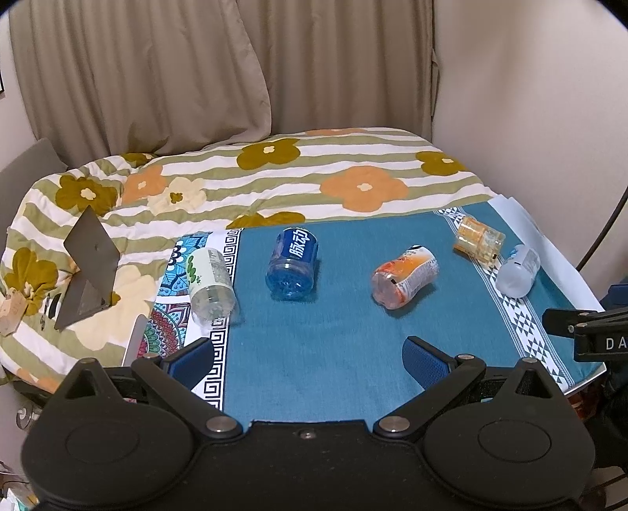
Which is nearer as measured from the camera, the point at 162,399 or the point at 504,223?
the point at 162,399

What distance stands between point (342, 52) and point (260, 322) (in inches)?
52.21

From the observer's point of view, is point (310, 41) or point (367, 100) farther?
point (367, 100)

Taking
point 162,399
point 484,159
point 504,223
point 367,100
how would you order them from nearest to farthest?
point 162,399 → point 504,223 → point 484,159 → point 367,100

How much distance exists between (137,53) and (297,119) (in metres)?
0.906

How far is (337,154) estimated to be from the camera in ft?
3.481

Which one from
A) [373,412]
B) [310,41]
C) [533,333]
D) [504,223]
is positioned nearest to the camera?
[373,412]

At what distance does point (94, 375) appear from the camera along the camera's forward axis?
0.236ft

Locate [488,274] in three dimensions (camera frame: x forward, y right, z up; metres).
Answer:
(0.408, 0.289, -0.002)

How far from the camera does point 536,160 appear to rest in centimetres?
69.5

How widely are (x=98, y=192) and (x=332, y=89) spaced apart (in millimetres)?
1188

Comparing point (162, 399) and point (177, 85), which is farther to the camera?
point (177, 85)

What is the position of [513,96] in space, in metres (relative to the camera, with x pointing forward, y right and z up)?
(0.681, 0.709, 0.612)

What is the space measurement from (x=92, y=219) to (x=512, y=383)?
3.167ft

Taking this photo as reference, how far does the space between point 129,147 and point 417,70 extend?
1541mm

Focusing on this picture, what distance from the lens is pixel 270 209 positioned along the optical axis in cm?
88.1

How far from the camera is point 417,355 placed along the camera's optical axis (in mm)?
124

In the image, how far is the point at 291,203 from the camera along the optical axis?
888 millimetres

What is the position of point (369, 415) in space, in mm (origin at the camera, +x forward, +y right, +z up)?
(286, 66, -153)

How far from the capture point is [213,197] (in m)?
0.971

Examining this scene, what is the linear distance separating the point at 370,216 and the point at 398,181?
222 mm

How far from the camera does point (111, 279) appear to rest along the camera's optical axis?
0.700 meters

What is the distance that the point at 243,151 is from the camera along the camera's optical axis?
114.3 centimetres
